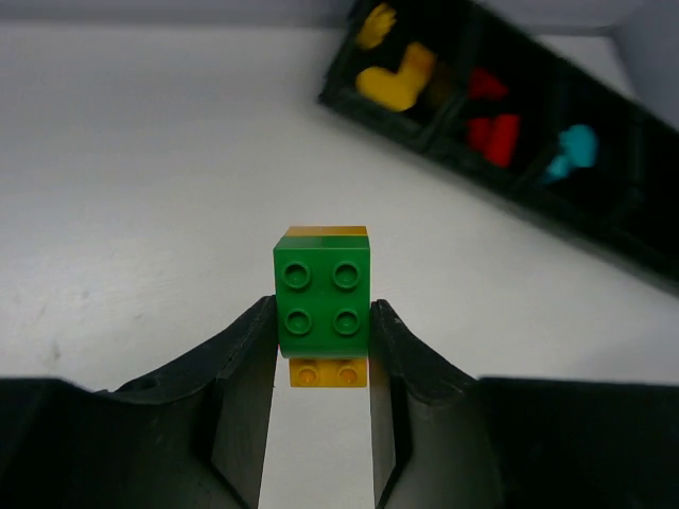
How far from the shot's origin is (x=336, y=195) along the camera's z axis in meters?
0.408

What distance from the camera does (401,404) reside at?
0.221ft

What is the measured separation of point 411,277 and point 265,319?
309 millimetres

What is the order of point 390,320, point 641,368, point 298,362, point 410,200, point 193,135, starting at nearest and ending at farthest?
1. point 390,320
2. point 298,362
3. point 193,135
4. point 410,200
5. point 641,368

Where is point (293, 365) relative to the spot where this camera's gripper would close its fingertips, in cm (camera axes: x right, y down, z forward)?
(-1.1, 2.3, 0.9)

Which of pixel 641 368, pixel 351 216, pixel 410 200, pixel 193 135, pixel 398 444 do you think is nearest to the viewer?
pixel 398 444

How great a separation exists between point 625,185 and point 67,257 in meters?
0.566

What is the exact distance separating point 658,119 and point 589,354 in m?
0.301

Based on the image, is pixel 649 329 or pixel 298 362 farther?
pixel 649 329

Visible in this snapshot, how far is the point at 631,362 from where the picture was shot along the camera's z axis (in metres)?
0.496

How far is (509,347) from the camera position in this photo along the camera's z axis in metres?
0.438

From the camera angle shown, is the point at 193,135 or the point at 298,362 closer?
the point at 298,362

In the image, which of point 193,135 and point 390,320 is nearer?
point 390,320

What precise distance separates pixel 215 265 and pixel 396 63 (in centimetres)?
30.5

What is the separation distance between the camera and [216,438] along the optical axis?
7.3cm

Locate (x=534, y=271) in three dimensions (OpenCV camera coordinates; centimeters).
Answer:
(22.9, 1.3, 47.4)

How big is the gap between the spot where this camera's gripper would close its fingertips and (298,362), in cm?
2.5

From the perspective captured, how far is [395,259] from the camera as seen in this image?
0.414 m

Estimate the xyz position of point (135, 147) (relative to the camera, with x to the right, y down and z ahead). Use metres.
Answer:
(-0.170, -0.096, 0.350)

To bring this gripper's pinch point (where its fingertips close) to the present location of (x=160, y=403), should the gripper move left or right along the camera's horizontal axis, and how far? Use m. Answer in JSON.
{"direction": "left", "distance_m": 0.017}

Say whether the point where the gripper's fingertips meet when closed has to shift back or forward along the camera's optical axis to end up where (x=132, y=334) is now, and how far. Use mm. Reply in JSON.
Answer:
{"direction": "forward", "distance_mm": 168}

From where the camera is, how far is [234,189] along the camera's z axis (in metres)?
0.373

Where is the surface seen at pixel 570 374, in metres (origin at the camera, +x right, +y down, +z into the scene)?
(0.262, 0.127, 0.458)

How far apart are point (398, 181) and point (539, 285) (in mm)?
204

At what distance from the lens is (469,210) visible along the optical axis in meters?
0.462

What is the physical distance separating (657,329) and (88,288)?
0.641 metres

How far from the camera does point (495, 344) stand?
43.3 cm
